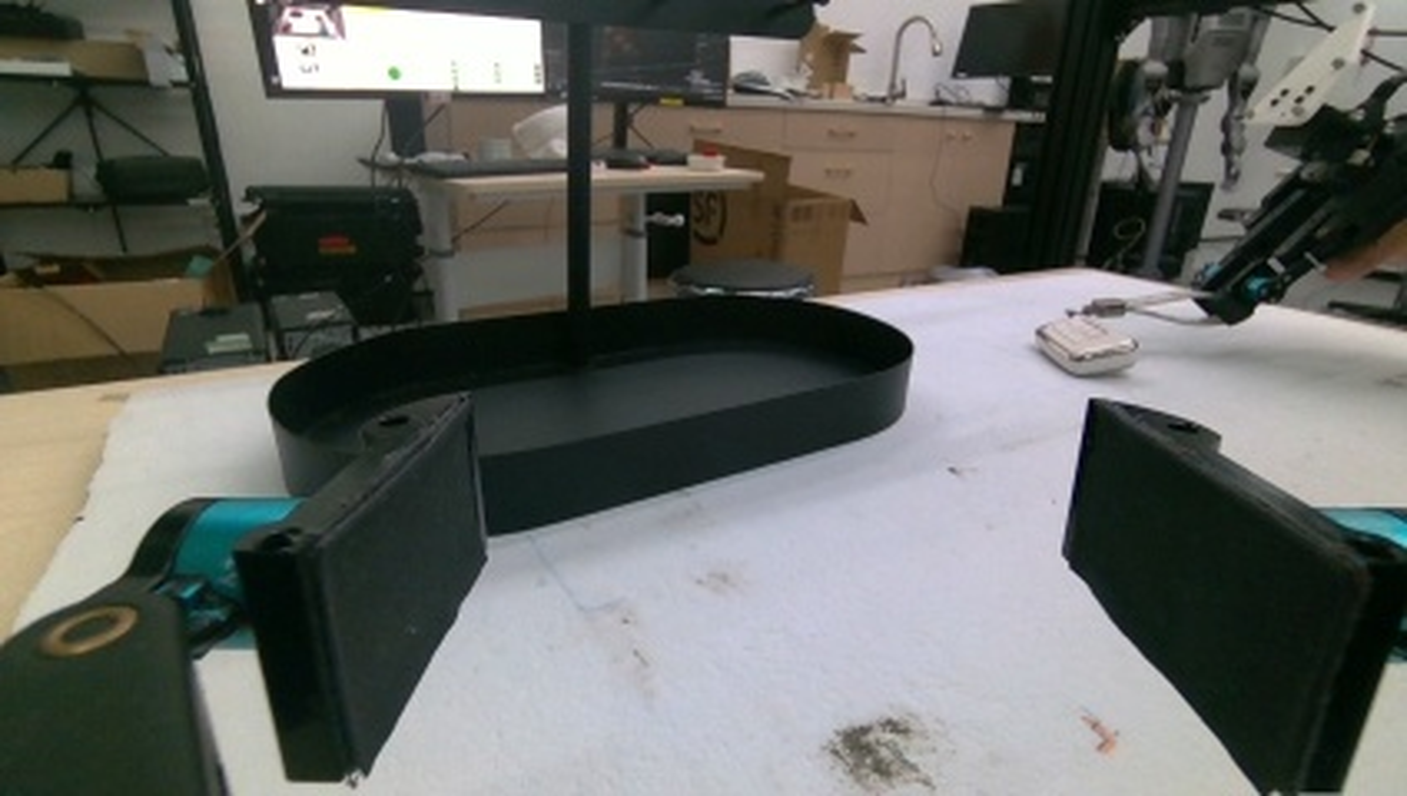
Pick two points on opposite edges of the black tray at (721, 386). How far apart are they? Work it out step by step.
Real size ≈ 25.5 cm
Edge pixels: (281, 450), (907, 381)
Size in pixels = √((907 − 281)² + (450 − 381)²) = 630 px
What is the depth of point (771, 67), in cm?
295.1
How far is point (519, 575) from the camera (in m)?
0.224
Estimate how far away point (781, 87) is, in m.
2.912
